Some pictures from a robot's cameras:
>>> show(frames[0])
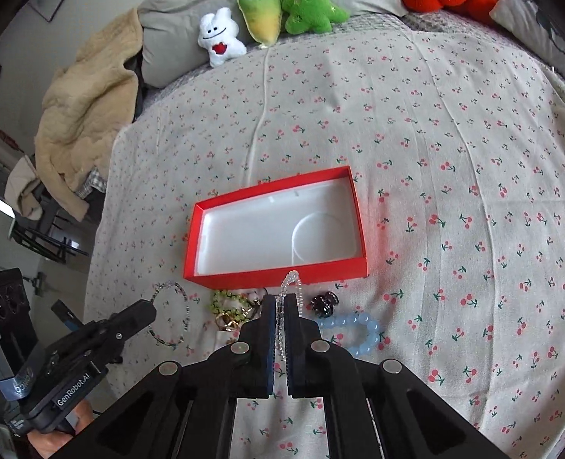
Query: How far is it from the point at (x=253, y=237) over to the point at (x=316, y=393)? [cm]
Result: 19.1
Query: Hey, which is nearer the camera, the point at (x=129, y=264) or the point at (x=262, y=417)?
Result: point at (x=262, y=417)
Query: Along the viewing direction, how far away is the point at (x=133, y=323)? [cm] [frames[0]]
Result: 14.2
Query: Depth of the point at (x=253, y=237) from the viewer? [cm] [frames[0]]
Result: 24.1
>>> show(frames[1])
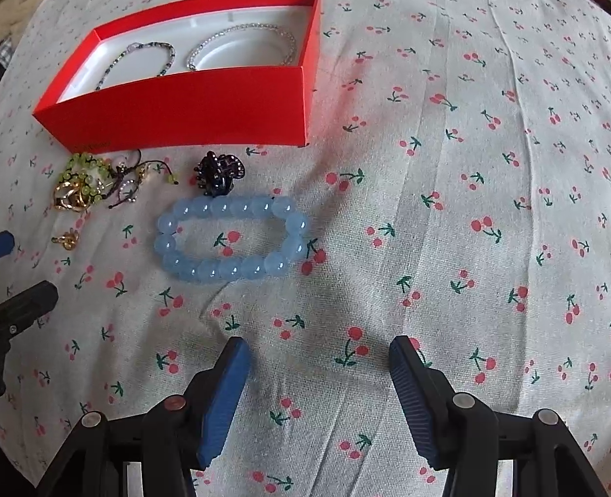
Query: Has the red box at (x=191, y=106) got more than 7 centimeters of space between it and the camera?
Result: Yes.
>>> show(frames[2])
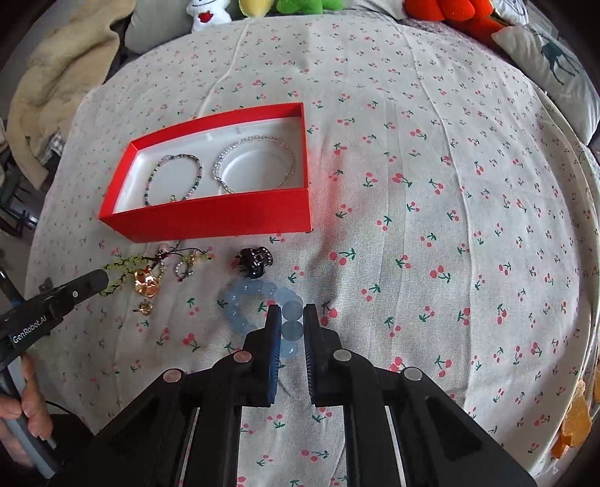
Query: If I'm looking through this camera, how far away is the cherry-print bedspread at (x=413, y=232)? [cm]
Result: 16.6
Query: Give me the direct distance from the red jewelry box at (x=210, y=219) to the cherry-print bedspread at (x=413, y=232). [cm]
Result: 15.6
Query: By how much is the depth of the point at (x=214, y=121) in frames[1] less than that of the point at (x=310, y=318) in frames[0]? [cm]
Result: 7.1
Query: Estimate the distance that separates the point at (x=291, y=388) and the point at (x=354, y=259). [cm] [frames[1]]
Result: 6.5
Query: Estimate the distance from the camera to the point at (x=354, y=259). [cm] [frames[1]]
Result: 14.0
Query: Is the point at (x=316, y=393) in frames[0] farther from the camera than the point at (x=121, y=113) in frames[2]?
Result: No.
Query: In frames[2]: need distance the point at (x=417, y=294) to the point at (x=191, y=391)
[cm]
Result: 15.5
